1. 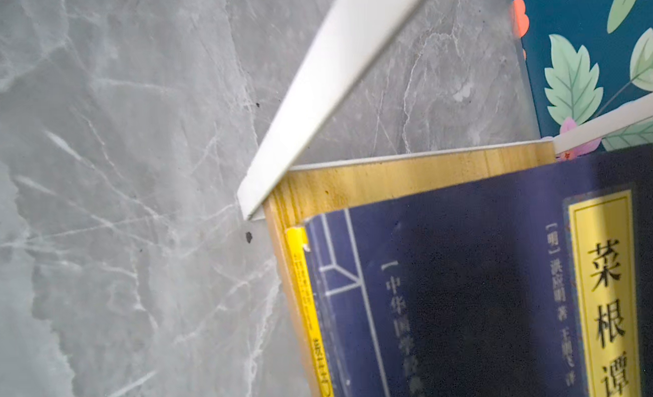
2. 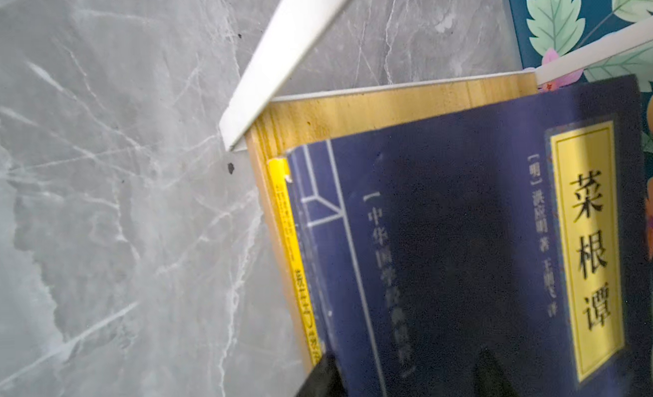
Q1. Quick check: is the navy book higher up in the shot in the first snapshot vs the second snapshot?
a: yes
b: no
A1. b

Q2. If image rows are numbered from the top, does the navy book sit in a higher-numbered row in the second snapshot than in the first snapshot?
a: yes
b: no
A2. b

